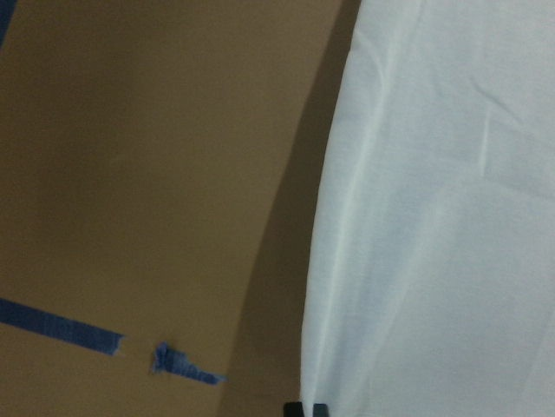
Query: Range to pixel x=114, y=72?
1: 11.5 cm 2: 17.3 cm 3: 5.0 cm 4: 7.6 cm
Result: 2
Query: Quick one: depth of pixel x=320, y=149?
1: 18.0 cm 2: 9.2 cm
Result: 1
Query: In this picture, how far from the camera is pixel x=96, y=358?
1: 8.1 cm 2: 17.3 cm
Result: 2
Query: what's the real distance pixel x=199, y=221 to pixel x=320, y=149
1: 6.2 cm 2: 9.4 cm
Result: 1
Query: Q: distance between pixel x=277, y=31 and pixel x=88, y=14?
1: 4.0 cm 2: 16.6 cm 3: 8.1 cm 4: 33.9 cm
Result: 3
